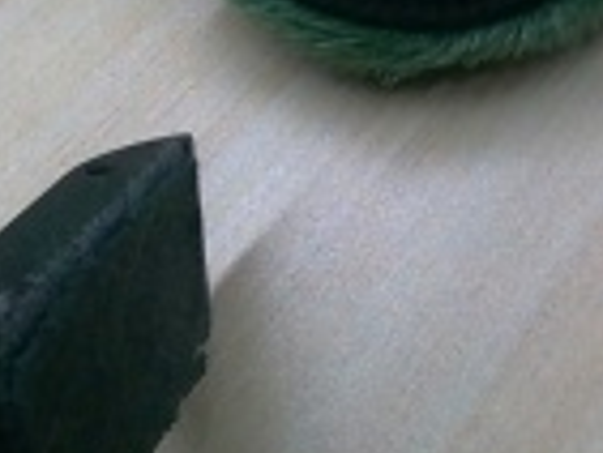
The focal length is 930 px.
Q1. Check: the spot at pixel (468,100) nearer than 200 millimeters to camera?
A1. Yes

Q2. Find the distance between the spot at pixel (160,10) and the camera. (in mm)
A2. Approx. 127 millimeters

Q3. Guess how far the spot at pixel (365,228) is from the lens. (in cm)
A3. Approx. 11.0 centimeters

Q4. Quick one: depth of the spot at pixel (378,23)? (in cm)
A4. Approx. 10.6 centimeters

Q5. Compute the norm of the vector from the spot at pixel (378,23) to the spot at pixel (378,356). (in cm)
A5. Approx. 3.8 centimeters

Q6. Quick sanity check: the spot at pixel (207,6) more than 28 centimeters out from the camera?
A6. No

